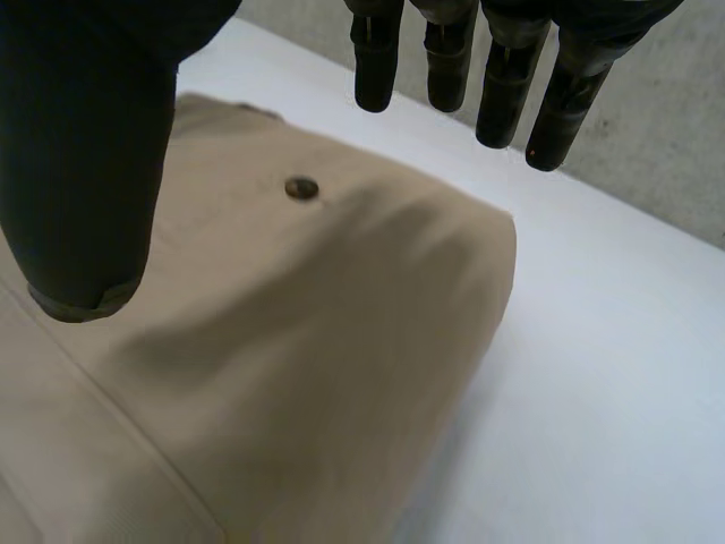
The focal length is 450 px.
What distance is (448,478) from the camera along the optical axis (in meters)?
0.217

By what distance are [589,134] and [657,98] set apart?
0.267 feet

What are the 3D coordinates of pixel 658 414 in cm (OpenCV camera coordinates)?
(18.5, 9.0, 27.3)

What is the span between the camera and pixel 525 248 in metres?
0.383

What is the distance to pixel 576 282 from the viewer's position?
0.361 meters

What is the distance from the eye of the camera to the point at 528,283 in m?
0.343

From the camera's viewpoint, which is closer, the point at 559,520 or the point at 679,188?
the point at 559,520

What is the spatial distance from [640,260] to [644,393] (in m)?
0.205

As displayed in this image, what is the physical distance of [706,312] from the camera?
0.386m

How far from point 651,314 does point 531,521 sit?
8.81 inches

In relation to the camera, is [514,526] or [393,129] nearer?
[514,526]

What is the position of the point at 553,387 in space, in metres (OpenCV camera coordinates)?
(0.119, 0.073, 0.272)

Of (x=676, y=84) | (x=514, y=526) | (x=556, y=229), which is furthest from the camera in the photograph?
(x=676, y=84)

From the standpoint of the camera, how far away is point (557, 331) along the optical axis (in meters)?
0.309

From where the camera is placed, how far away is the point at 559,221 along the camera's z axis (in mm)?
457

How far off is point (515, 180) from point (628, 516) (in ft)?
1.244

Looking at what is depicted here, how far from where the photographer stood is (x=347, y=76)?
2.297 feet

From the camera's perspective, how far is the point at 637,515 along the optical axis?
0.736 ft

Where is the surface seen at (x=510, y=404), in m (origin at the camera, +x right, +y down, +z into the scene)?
(0.087, 0.078, 0.256)

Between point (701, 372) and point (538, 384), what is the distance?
0.136 meters

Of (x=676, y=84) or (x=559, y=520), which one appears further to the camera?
(x=676, y=84)

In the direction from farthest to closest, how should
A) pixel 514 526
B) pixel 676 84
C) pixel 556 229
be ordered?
pixel 676 84, pixel 556 229, pixel 514 526

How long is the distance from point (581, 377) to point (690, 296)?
0.674 ft
